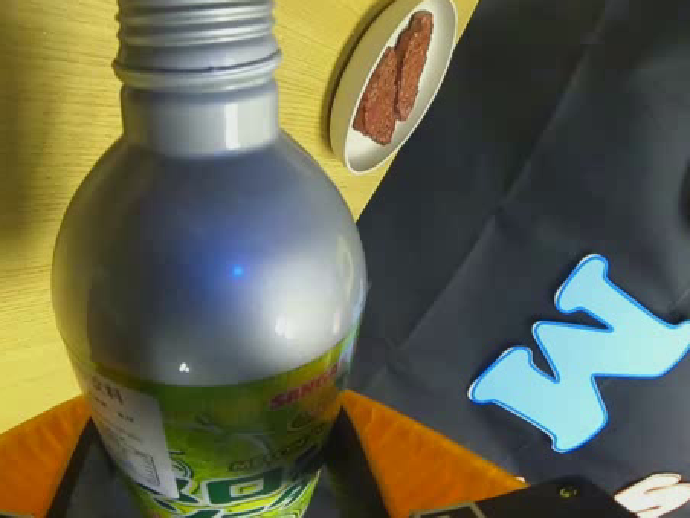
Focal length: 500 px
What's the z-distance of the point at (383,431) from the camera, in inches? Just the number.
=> 4.7
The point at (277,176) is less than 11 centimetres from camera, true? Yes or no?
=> Yes
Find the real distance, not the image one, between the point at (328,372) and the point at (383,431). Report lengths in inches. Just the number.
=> 1.6
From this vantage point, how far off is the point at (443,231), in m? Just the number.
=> 0.738
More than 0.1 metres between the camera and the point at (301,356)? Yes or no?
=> No
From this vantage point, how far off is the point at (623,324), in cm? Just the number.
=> 67.6
